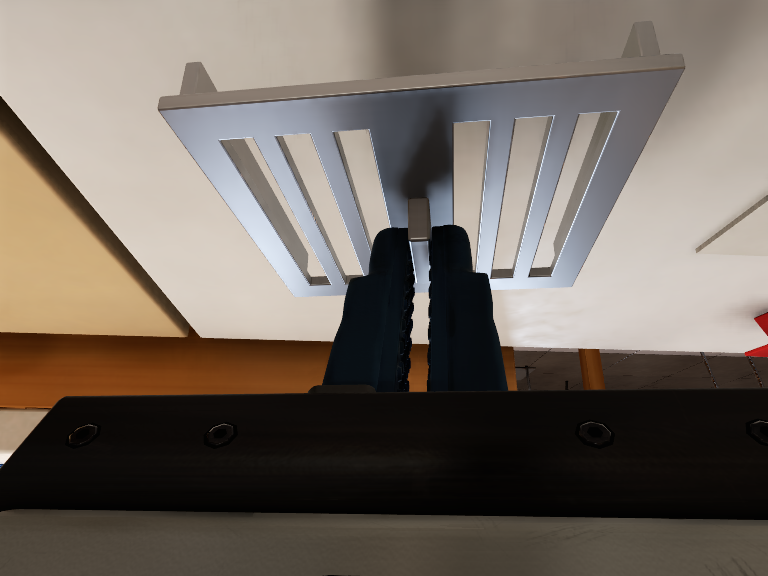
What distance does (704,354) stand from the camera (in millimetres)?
3123

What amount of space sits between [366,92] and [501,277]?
4.19 inches

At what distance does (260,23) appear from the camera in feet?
0.556

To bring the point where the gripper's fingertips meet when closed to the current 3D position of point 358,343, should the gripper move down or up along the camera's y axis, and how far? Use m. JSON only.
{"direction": "down", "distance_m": 0.022}

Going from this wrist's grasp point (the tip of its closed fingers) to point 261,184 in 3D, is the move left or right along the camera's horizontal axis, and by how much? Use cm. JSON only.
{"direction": "left", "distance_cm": 5.1}

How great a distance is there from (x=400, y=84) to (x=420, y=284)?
103 mm

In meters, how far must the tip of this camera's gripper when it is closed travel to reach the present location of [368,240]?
0.021

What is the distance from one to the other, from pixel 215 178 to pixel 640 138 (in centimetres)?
10.8

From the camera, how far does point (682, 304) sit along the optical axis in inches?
15.42

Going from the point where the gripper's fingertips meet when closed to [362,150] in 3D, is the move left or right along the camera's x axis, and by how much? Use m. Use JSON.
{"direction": "left", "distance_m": 0.021}

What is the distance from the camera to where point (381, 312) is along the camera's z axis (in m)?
0.119

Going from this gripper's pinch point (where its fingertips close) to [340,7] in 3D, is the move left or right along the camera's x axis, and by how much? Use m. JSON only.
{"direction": "left", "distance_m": 0.025}

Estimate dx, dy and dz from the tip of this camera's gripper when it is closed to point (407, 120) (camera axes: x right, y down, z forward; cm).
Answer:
(-0.7, -2.8, -4.3)

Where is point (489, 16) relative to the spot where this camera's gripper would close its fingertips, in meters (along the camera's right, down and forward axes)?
(0.021, -0.075, 0.003)

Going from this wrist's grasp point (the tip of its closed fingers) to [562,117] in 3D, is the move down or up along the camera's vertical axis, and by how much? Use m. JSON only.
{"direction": "up", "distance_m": 0.028}

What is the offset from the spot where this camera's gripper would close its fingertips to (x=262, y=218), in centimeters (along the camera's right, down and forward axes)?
(-4.9, -1.1, -0.2)

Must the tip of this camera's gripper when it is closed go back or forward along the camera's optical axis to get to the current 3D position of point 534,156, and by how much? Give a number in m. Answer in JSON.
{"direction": "forward", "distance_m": 0.068}

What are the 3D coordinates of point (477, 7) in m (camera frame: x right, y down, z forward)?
(0.029, -0.087, 0.164)

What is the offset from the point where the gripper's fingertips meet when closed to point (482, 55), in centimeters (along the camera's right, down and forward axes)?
(2.2, -6.9, 1.7)

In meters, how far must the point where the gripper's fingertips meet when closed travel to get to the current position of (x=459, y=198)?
0.108
